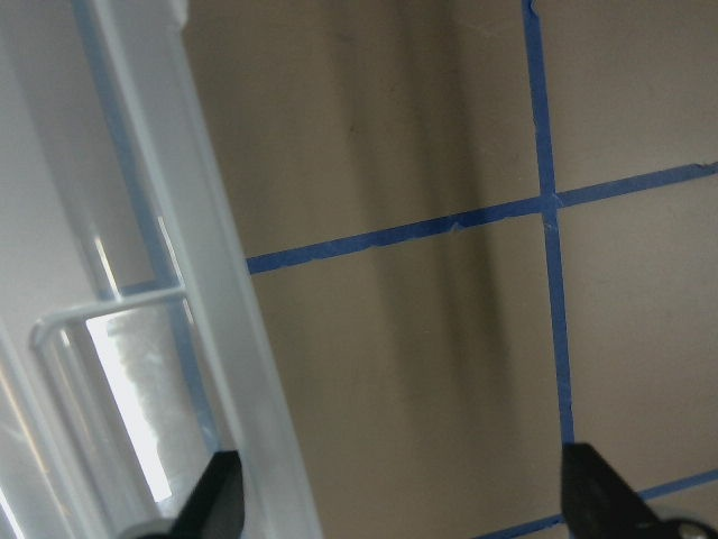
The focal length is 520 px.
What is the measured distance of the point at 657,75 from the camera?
316 millimetres

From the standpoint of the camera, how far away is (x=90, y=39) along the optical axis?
267 mm

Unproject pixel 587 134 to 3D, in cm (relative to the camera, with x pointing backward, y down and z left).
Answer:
(-31.9, -8.3, -13.8)

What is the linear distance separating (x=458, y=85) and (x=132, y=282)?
21.9 cm

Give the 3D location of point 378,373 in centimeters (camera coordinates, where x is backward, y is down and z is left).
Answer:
(-33.8, 6.7, -1.1)

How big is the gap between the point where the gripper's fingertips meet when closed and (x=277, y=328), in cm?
17.4

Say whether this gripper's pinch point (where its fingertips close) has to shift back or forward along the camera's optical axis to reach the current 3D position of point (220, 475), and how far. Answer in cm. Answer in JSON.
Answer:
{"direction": "back", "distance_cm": 3.2}

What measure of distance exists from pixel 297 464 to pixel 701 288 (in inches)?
11.80

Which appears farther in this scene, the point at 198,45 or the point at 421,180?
the point at 421,180

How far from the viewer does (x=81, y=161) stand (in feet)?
0.921

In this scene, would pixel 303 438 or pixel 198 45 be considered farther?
pixel 303 438

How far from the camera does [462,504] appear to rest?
373mm

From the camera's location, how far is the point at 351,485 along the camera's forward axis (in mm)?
356

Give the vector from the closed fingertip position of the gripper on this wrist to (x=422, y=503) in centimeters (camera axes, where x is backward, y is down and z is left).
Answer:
(-20.8, 10.7, -3.1)

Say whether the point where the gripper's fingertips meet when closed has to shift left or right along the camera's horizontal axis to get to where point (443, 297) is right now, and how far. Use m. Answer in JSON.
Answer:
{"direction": "right", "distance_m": 0.041}

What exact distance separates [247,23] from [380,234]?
0.448ft

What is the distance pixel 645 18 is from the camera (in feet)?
1.004

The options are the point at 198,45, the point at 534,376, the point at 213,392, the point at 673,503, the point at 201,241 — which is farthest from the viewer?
the point at 673,503

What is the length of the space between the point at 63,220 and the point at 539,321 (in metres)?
0.294

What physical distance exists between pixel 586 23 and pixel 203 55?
0.218m

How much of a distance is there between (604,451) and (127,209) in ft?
1.184

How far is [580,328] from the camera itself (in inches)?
13.84

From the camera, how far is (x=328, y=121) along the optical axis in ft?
0.966

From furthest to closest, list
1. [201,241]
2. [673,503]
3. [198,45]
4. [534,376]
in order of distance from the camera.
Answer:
[673,503]
[534,376]
[201,241]
[198,45]

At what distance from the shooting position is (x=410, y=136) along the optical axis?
30.3 centimetres

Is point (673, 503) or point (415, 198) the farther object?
point (673, 503)

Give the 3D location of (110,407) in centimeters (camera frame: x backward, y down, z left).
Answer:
(-31.7, 8.4, 15.3)
